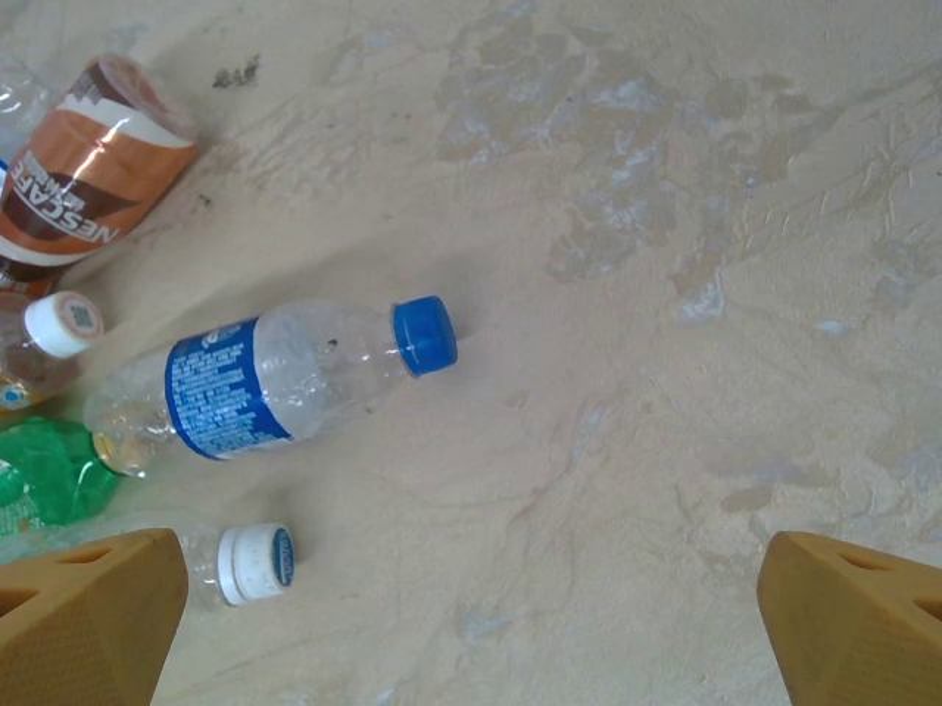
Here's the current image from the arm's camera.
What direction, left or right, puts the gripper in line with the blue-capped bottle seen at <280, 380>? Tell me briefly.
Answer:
Left, I think.
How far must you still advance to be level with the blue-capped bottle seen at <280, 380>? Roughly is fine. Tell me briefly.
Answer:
Around 12 centimetres forward.
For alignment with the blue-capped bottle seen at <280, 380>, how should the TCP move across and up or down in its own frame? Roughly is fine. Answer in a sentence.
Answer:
Go 7 centimetres left and 4 centimetres down.
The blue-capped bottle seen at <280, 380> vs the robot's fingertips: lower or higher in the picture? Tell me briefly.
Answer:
In the picture, the blue-capped bottle seen at <280, 380> appears higher than the robot's fingertips.
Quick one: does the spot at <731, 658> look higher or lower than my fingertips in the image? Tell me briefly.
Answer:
In the image, the spot at <731, 658> appears lower than the fingertips.
